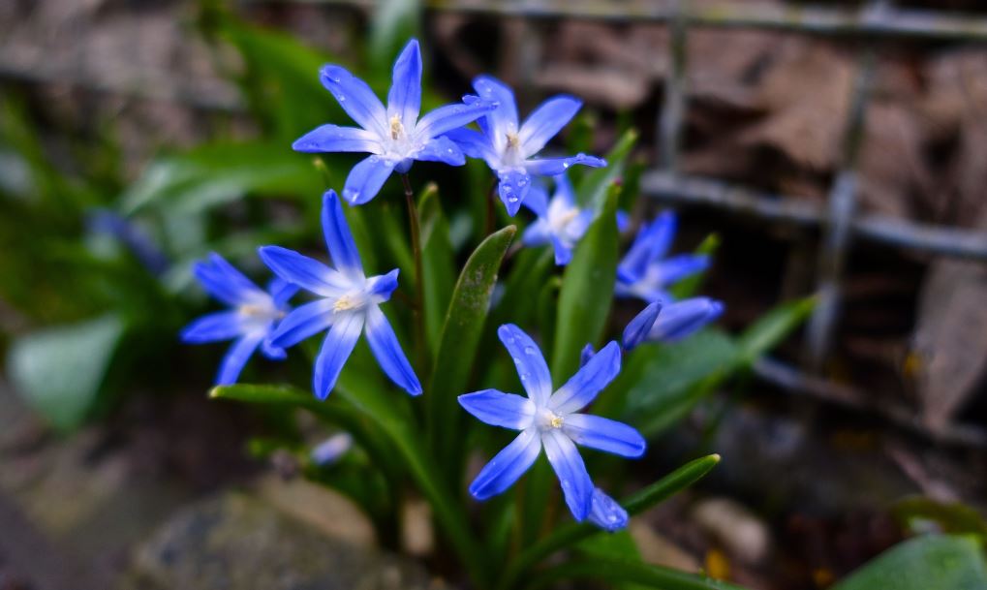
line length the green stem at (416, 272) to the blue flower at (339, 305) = 1.9 centimetres.
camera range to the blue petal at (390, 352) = 18.7 centimetres.
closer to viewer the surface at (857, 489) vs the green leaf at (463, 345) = The green leaf at (463, 345).
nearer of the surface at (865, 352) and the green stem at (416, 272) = The green stem at (416, 272).
